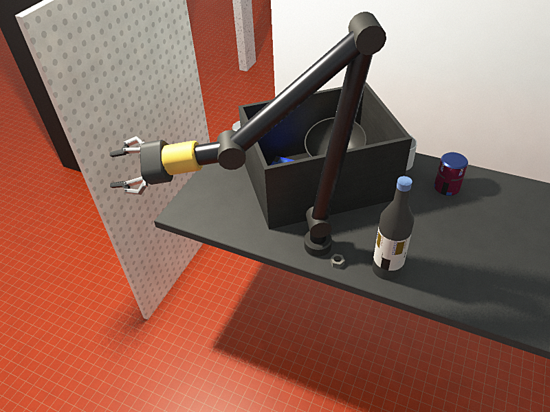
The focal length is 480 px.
In this image, the depth of the bottle at (x=394, y=233) is roughly 1.09 m.
The distance from the camera to the nut at (x=336, y=264) comes out to 1.23 m.
In this image, the depth of the can at (x=450, y=174) is roughly 1.35 m.
Measured from the camera, the point at (x=363, y=202) is 1.38 m away.
The straight-line distance between the bottle at (x=394, y=233) and the point at (x=154, y=154) is 0.55 m.
The extra depth of the point at (x=272, y=157) over the point at (x=317, y=159) is 0.33 m.
The range from the camera to the point at (x=218, y=220) is 1.38 m.
The range from the camera to the point at (x=405, y=81) is 1.72 m.
